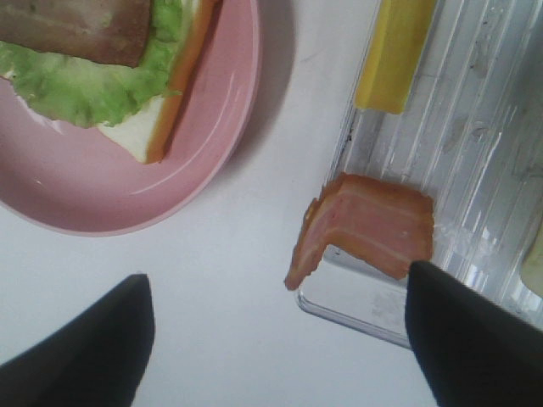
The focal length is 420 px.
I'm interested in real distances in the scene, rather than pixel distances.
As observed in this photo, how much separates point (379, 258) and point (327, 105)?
0.088 meters

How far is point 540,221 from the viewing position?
22.0 cm

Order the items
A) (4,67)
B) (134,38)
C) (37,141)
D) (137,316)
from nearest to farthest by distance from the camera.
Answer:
1. (137,316)
2. (134,38)
3. (4,67)
4. (37,141)

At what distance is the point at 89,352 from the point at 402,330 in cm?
20.4

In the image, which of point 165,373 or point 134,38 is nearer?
point 134,38

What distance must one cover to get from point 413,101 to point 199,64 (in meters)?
0.117

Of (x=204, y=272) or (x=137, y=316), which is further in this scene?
(x=204, y=272)

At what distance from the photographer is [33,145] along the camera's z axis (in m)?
0.269

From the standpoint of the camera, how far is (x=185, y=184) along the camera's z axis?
0.801ft

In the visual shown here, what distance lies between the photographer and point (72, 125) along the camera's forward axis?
0.861ft

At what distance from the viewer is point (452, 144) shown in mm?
222

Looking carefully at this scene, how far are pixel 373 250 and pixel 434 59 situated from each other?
104mm

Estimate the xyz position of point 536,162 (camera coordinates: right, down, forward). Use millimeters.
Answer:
(133, -13, 215)

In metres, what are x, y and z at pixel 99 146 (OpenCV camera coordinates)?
(-0.105, -0.025, 0.261)

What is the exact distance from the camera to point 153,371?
11.34 inches

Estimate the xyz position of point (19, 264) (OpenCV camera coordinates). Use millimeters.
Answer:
(-174, 54, 296)

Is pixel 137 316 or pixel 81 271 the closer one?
pixel 137 316

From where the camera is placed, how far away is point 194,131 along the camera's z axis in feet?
0.804

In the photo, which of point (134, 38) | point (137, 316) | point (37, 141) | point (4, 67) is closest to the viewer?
point (137, 316)

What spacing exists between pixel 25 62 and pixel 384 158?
0.204 metres

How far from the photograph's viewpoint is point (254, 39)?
200 millimetres

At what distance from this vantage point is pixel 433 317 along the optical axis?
0.336 ft

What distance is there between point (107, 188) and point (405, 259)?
18.0 centimetres
